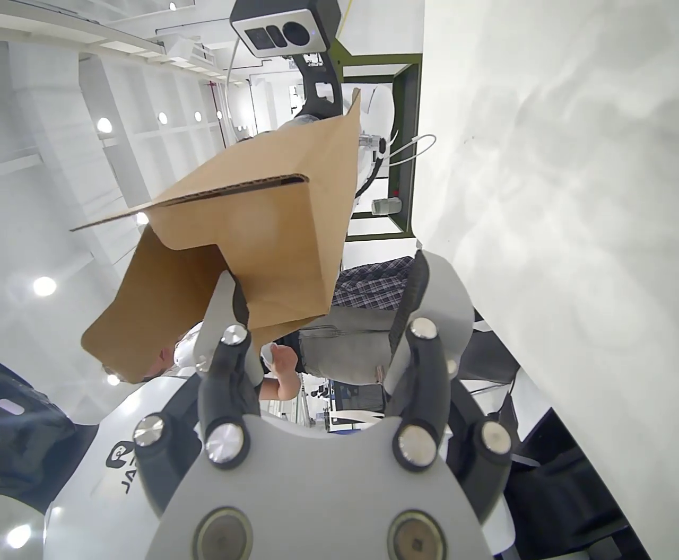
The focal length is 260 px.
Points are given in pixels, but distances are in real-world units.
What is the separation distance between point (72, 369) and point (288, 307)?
18.113ft

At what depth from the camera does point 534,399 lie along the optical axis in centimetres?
59.0

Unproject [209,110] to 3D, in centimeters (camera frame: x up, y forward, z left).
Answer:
(393.0, 608.0, 291.0)

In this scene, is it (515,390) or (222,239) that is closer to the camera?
(222,239)

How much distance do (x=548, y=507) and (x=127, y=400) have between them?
2.814ft

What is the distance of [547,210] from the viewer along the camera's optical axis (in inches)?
10.19

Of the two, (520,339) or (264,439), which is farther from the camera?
(520,339)

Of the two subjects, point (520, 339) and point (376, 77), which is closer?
point (520, 339)

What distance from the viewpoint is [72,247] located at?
3.557m

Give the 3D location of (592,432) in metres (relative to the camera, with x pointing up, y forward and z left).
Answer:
(-0.161, 0.222, -0.263)

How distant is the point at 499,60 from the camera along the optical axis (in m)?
0.287

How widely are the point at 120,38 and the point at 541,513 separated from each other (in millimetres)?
6668

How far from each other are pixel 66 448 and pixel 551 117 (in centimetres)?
76.0

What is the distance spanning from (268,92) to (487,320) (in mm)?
6536

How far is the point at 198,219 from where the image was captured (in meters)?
0.095

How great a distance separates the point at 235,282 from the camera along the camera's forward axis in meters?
0.115

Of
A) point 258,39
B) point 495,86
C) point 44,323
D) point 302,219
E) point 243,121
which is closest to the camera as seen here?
point 302,219

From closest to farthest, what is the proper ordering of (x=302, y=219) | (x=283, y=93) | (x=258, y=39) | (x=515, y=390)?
1. (x=302, y=219)
2. (x=258, y=39)
3. (x=515, y=390)
4. (x=283, y=93)

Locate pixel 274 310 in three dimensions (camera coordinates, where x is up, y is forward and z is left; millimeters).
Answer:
(-21, 132, 28)

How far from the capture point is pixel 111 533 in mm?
232

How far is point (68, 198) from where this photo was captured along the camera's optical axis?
3.458 meters

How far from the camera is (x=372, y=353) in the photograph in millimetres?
731

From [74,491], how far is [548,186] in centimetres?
64.0
